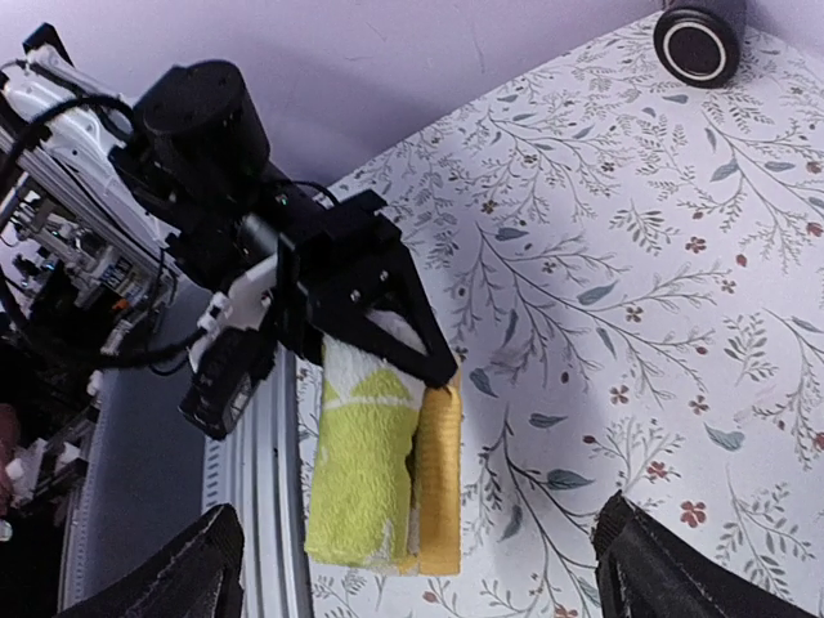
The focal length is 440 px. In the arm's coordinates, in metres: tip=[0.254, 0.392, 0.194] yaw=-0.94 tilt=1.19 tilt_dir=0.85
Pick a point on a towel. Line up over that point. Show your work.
Towel: at (379, 520)
Where the gripper would land: (568, 566)
Error right in the picture ≈ -0.050 m
Error up in the picture ≈ 0.018 m
Picture right, in the arm's axes = (cos(yaw), sin(yaw)) = (cos(-0.94), sin(-0.94)) = (0.590, -0.808)
Picture up, in the arm's axes = (-sin(yaw), cos(yaw)) = (0.808, 0.590)
Move = error right · picture right + error up · picture up = -0.050 · (0.590, -0.808) + 0.018 · (0.808, 0.590) = (-0.015, 0.051) m
New position = tip + move = (0.254, 0.392) + (-0.015, 0.051) = (0.239, 0.443) m
Length of the move = √((-0.015)² + 0.051²) = 0.053 m
Lined up before the move (within 0.02 m)? 0.053 ≥ 0.02, so no
